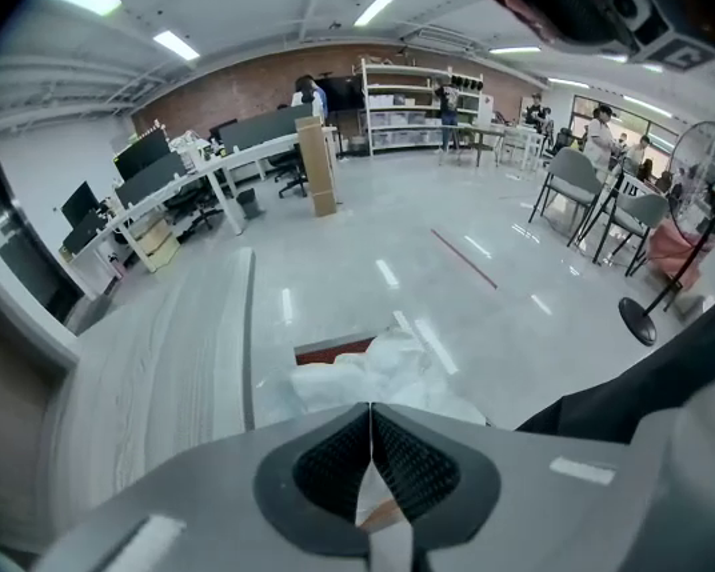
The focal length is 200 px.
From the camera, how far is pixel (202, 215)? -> Roughly 227.8 cm
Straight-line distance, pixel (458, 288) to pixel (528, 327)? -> Roughly 44.6 cm
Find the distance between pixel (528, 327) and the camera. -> Roughly 83.3 cm
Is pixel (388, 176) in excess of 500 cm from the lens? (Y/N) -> N
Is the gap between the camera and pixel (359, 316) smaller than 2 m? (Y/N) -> Y
